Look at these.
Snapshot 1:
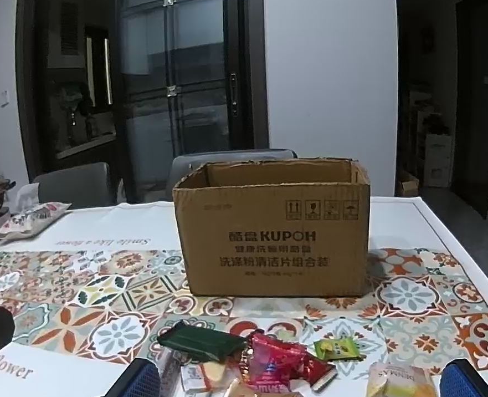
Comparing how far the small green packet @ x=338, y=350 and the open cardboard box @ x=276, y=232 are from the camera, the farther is the open cardboard box.
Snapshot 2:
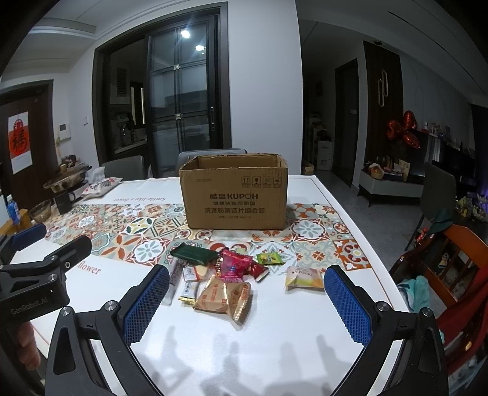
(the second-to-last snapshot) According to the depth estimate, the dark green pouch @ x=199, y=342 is three hundred thirty-six millimetres from the camera.
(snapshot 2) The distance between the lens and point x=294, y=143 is one thousand four hundred eighty millimetres.
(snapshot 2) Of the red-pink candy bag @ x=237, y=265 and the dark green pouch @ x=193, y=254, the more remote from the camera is the dark green pouch.
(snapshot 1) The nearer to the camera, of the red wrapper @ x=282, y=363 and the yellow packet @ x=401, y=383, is the yellow packet.
